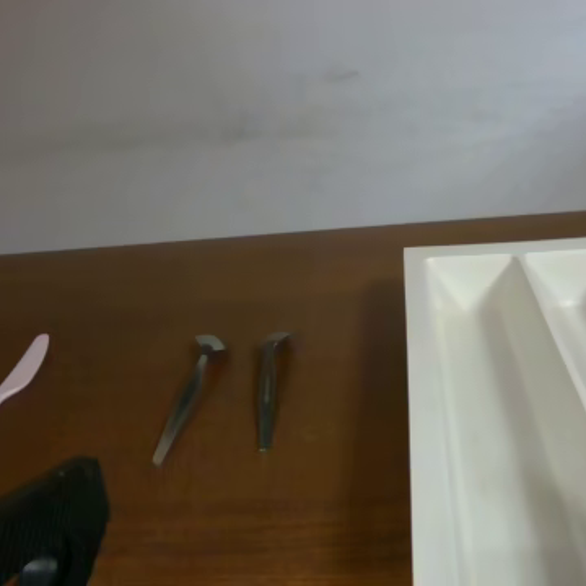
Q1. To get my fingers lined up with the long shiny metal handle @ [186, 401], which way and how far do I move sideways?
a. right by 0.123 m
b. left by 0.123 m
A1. b

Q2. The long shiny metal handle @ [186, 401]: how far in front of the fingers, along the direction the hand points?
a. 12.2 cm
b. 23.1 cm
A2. b

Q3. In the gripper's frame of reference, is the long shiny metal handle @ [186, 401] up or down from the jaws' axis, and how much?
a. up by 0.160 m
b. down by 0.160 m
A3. b

